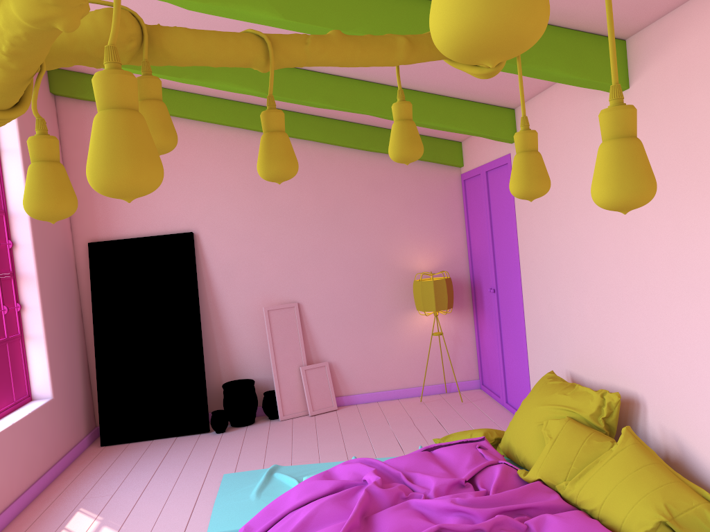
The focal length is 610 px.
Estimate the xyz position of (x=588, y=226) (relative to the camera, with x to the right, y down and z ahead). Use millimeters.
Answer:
(1617, -326, 4262)

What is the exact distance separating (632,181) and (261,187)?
631 cm

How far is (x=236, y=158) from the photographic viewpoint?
7008 millimetres

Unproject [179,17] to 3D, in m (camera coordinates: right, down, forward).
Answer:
(-1.26, -1.83, 4.41)

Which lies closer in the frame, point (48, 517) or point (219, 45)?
point (219, 45)

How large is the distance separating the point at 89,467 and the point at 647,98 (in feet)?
18.5

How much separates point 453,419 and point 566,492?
9.30 ft

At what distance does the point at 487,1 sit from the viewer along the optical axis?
48 cm

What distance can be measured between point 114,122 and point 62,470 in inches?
237

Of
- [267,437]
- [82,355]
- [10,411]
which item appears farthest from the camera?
[82,355]

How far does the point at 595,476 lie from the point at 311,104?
11.8ft

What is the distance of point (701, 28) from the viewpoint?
9.61 feet

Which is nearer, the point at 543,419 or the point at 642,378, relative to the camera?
the point at 642,378

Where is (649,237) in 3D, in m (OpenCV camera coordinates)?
(1.70, -0.20, 3.54)

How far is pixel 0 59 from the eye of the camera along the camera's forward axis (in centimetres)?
113

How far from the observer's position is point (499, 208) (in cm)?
610

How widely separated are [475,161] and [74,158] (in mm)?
4431

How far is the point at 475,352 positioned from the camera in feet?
24.2

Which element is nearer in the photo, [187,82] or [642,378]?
[642,378]

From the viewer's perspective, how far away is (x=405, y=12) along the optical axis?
11.3 ft

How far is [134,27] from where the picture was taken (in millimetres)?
1353

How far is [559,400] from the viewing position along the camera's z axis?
4.11 metres

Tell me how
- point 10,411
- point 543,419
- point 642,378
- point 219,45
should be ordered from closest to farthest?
point 219,45, point 642,378, point 543,419, point 10,411
